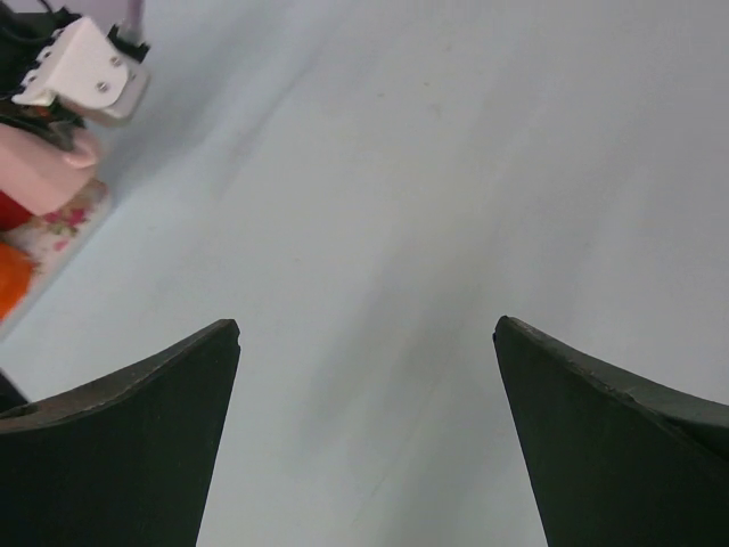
Looking at the point at x=324, y=388 and the point at x=173, y=410, what sits nearer the lens is the point at x=173, y=410.
Looking at the point at x=119, y=489 and the point at x=354, y=210, what sits nearer the lens is the point at x=119, y=489.
The estimated depth of the point at x=647, y=176 from the camera is 32.8 centimetres.
The point at x=529, y=158 and the point at x=354, y=210 sit about 15.1 centimetres from each other.
